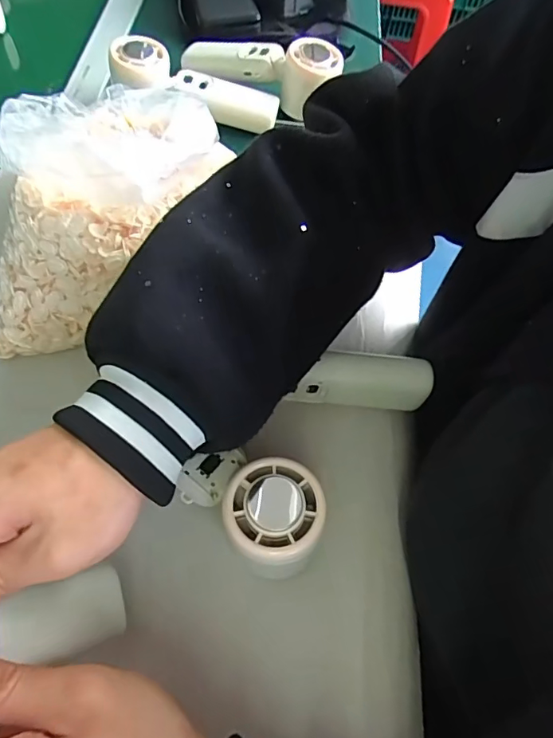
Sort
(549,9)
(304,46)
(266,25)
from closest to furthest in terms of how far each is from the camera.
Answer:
(549,9)
(304,46)
(266,25)

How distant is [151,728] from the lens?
0.184 metres

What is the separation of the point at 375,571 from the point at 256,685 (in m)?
0.094

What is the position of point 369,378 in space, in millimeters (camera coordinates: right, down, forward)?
(59, 6, 327)

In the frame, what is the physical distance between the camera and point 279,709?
0.848ft

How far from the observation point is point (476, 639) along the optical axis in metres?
0.272

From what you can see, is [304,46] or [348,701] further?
[304,46]

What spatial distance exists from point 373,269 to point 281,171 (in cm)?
7.7

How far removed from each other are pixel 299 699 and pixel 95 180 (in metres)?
0.305

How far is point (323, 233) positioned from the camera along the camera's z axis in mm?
263

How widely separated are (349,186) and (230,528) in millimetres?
193

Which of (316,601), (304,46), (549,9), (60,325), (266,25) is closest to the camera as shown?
(549,9)

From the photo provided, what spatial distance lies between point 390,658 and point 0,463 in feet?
0.751

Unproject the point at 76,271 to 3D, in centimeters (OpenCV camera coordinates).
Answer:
(-12.7, -6.2, 30.5)

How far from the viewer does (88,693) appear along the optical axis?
0.186 m

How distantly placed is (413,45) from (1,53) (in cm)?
117.0

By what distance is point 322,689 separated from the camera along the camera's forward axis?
26.7cm

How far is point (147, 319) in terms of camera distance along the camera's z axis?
0.716 feet

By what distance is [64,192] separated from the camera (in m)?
0.304

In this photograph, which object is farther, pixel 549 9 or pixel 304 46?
pixel 304 46

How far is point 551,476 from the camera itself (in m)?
0.222

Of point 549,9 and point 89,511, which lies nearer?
point 89,511

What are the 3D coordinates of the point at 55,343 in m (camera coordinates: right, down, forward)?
(-0.158, -0.018, 0.344)
